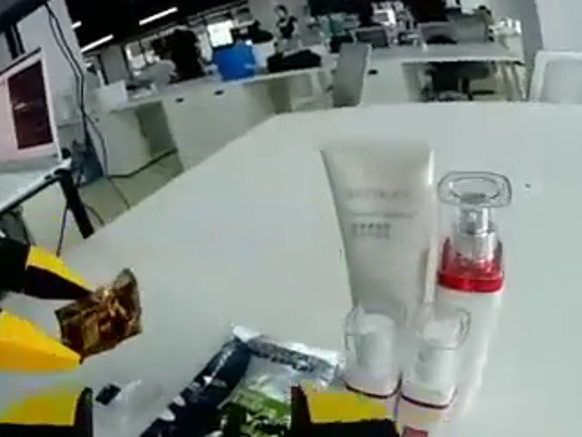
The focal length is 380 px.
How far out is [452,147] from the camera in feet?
2.30

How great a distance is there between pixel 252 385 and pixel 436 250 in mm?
183

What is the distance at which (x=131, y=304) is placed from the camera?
18.9 centimetres

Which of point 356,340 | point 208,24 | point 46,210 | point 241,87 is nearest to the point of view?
point 356,340

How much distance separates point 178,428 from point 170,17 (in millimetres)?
5880

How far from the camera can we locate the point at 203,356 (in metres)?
0.33

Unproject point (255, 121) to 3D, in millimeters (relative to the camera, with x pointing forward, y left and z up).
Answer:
(2758, 244, 713)

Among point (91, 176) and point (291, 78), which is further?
point (91, 176)

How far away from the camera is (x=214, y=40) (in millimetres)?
5313

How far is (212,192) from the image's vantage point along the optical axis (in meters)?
0.71

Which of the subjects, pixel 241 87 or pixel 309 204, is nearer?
pixel 309 204

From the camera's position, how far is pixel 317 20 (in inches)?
195.91

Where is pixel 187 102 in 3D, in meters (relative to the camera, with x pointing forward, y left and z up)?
(2.857, 0.796, 0.935)

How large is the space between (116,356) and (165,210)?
0.38m

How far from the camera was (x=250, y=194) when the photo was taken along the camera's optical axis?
669 millimetres

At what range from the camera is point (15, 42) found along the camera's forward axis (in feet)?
2.05

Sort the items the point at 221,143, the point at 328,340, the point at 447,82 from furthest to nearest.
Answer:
the point at 447,82
the point at 221,143
the point at 328,340

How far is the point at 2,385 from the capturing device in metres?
0.30

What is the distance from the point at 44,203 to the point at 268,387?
207.2cm

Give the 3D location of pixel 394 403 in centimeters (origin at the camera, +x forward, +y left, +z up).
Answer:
(17.8, -5.9, -9.4)

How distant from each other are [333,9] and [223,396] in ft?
18.78

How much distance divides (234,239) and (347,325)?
371 millimetres

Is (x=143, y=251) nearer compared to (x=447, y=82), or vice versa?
(x=143, y=251)
